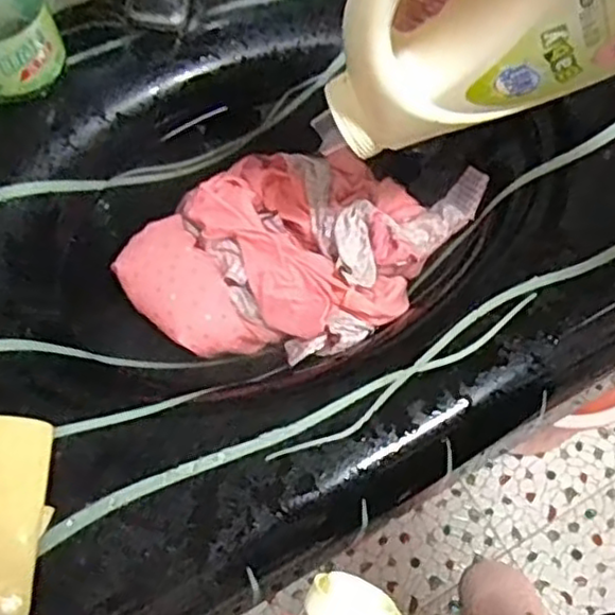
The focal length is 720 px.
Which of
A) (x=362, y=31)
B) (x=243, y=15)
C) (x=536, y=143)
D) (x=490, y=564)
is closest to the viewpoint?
(x=362, y=31)

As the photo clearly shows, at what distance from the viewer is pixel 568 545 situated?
121.2 cm

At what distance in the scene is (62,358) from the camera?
573 millimetres

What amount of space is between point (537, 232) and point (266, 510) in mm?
312

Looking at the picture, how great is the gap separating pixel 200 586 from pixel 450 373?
0.756 ft

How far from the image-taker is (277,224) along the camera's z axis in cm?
63.2

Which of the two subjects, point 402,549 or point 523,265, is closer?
point 523,265

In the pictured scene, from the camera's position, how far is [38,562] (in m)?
0.468

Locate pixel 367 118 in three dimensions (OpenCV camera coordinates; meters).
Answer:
(0.041, -0.124, 0.489)

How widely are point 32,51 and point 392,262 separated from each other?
1.096 feet

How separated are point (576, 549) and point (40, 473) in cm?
101.8

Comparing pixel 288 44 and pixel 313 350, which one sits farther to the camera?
pixel 288 44

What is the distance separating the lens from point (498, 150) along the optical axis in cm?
64.0

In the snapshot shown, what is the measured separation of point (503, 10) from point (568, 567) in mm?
1048

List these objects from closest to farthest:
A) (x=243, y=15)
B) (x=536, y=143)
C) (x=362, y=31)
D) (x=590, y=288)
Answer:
(x=362, y=31), (x=590, y=288), (x=536, y=143), (x=243, y=15)

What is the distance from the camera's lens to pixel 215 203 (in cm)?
60.8

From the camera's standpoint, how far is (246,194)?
2.029 feet

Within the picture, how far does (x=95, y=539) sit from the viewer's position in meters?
0.479

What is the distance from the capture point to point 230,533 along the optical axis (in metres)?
0.478

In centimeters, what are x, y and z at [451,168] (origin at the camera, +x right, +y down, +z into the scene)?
(13.0, -12.4, 65.5)

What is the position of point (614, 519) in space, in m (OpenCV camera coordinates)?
(0.549, 0.378, 1.227)

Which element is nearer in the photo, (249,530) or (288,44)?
(249,530)

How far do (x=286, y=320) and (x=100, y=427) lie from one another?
0.548 ft
